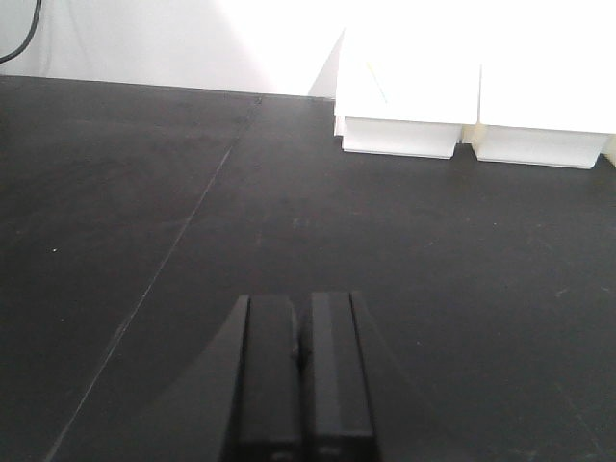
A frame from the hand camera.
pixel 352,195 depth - 48 centimeters
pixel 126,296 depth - 35 centimeters
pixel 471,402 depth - 28 centimeters
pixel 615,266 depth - 40 centimeters
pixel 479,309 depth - 34 centimeters
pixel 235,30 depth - 73 centimeters
